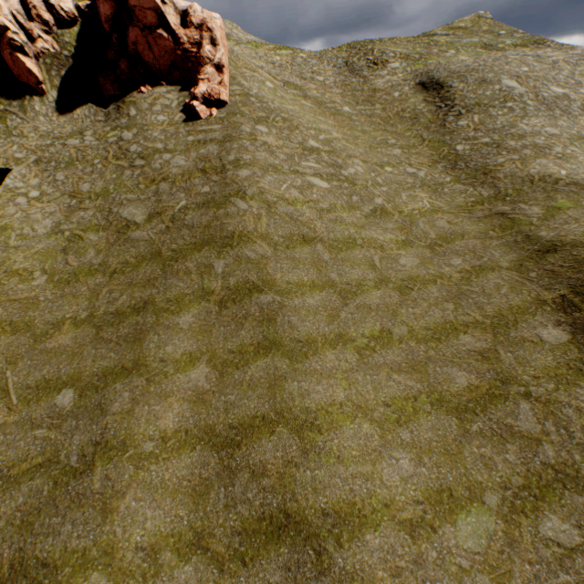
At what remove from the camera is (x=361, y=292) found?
48.6 ft

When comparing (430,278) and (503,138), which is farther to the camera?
(503,138)

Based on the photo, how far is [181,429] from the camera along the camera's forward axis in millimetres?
11227

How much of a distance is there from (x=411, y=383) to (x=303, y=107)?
87.3 feet

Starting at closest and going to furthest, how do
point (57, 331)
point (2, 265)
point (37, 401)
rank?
point (37, 401)
point (57, 331)
point (2, 265)

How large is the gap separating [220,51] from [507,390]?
30720 millimetres

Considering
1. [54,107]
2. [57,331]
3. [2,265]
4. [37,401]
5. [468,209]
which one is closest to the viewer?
[37,401]

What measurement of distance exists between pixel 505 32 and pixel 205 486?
70.5 metres

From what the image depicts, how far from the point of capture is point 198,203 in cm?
1769

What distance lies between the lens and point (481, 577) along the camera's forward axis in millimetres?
8617

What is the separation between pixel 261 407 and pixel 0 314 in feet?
46.1

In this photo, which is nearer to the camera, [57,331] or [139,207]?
[57,331]

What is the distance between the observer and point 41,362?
13438 mm

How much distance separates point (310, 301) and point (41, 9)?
30869 mm

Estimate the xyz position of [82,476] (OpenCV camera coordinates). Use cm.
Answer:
(-753, 664, 1050)

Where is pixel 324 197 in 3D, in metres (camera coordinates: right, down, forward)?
(2.11, -6.15, 19.00)

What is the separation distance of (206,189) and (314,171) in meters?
7.50

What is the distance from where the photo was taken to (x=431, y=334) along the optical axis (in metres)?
13.3

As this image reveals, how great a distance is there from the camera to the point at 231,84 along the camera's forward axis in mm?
25047

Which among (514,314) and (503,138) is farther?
(503,138)

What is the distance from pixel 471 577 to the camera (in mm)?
8609

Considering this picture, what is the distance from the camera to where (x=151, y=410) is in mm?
11578

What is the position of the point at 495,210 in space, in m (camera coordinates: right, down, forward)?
(13.02, -5.21, 18.64)
